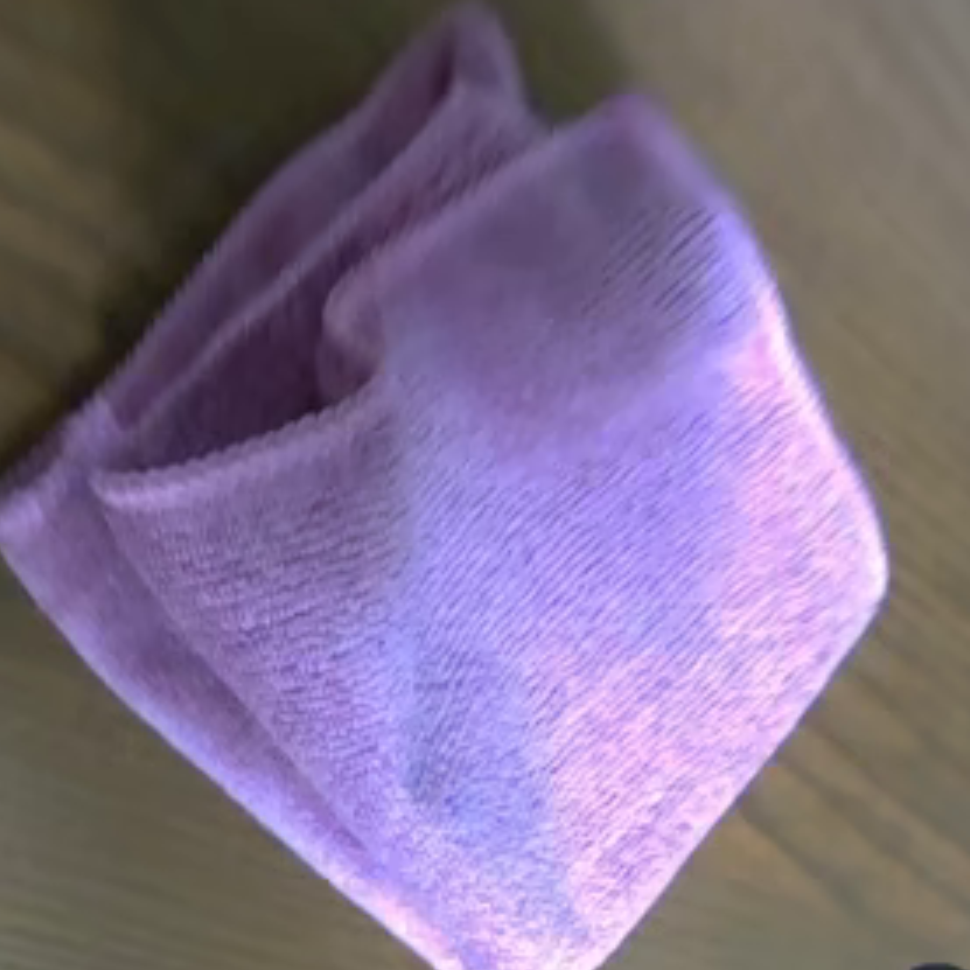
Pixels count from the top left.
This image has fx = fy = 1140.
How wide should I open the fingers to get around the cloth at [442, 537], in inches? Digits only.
5.7

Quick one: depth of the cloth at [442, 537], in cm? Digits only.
18.1

